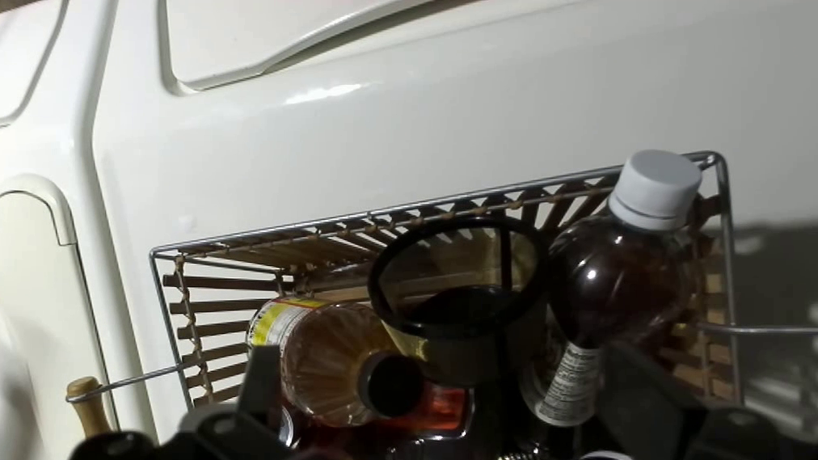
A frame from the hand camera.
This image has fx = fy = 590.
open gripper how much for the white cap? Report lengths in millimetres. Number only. 30
